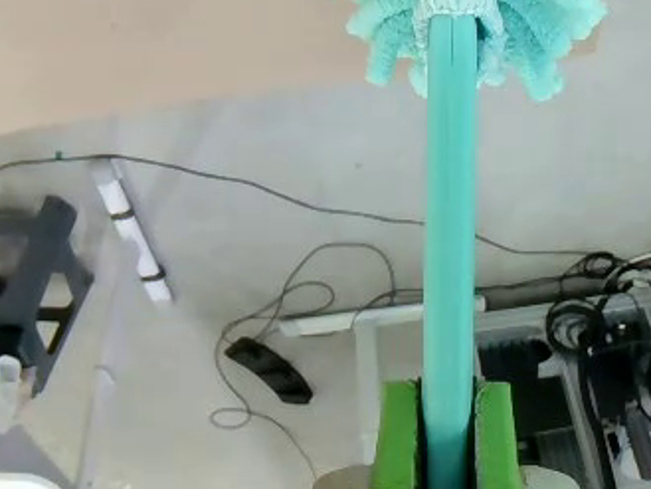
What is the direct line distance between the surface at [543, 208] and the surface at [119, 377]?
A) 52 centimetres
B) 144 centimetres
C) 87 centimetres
B)

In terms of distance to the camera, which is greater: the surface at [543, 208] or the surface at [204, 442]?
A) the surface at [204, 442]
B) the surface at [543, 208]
A)

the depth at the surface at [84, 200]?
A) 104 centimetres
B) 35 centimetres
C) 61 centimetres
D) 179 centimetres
D)

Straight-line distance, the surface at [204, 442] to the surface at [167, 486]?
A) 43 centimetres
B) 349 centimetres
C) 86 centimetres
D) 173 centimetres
A)

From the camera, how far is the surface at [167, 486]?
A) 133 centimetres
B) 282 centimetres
B)

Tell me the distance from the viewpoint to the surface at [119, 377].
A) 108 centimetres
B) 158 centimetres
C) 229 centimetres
C)

